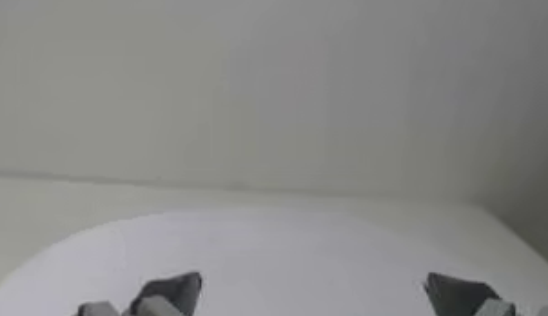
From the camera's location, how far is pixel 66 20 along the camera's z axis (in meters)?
0.619

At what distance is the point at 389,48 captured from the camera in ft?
2.099

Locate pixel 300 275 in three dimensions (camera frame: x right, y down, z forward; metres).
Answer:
(0.020, 0.088, 0.452)

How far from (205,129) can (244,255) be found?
0.220 m

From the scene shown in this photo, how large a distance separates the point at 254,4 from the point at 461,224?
31.7 cm

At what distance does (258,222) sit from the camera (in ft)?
1.693

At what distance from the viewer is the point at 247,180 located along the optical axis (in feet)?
2.209

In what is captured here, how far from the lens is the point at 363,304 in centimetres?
41.7

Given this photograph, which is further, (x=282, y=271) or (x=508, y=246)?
(x=508, y=246)

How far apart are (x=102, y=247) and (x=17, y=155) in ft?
0.938

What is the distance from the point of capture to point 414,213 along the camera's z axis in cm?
64.6

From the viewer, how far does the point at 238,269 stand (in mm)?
451

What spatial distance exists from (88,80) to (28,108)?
72 millimetres

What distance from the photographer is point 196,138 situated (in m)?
0.658

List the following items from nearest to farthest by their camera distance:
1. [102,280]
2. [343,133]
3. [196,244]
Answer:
1. [102,280]
2. [196,244]
3. [343,133]

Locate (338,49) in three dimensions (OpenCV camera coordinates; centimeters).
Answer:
(7.0, -11.7, 63.8)

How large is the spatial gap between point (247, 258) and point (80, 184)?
266 mm

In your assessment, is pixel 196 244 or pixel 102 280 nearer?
pixel 102 280

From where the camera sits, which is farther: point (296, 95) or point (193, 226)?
point (296, 95)

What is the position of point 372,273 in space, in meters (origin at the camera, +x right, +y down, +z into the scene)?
(0.075, 0.087, 0.453)

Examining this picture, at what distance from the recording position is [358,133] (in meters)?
0.664

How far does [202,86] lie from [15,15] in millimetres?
205

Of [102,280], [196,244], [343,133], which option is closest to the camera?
[102,280]
